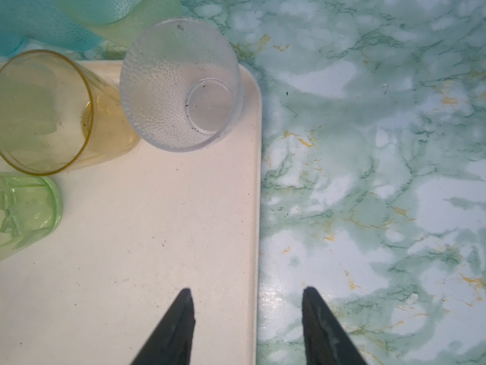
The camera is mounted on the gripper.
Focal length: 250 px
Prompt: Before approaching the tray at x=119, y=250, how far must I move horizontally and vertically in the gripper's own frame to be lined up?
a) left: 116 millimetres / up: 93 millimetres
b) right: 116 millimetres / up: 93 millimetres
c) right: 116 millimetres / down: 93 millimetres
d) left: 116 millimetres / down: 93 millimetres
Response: d) left: 116 millimetres / down: 93 millimetres

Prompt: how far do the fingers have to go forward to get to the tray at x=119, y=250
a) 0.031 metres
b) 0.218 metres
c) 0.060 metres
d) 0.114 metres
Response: d) 0.114 metres

